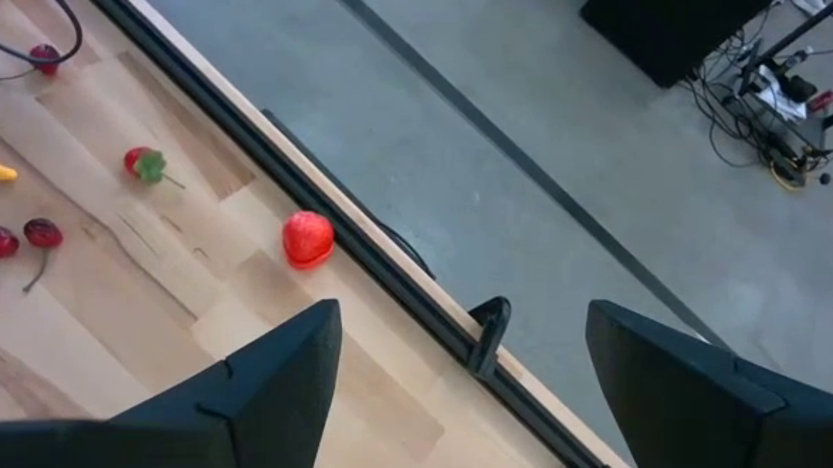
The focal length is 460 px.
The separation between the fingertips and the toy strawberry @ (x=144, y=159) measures 37.0 centimetres.
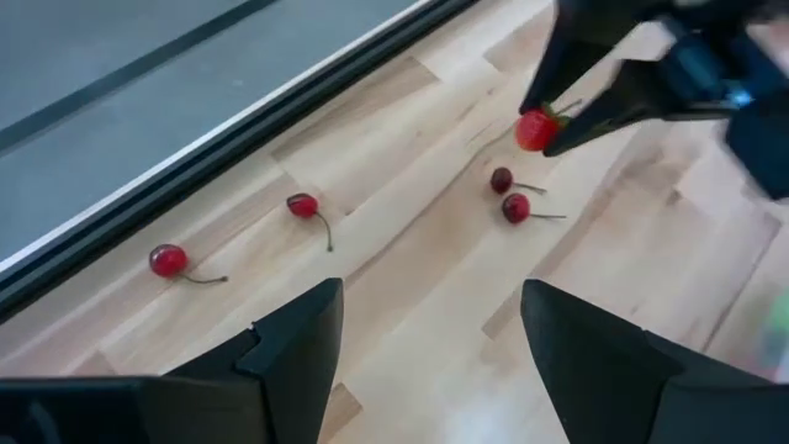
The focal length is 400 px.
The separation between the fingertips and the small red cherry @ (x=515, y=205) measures 22.5 centimetres.
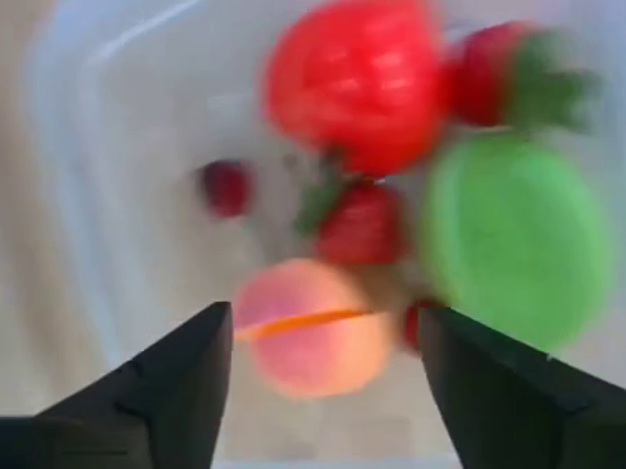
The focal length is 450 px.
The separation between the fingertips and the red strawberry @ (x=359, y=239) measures 5.0 centimetres.
